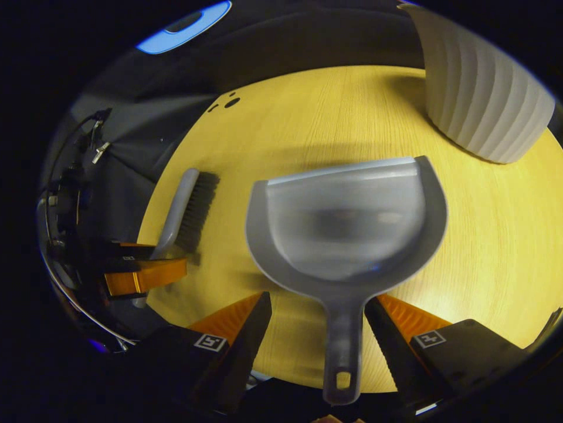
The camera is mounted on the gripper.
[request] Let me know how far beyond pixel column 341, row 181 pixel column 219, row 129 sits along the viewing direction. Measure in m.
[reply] 0.232 meters
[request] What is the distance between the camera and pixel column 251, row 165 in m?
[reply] 0.307 meters
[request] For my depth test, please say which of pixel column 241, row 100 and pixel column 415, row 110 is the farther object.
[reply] Pixel column 241, row 100
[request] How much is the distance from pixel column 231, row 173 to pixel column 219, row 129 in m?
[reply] 0.210 meters
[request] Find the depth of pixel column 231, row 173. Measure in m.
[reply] 0.321 meters
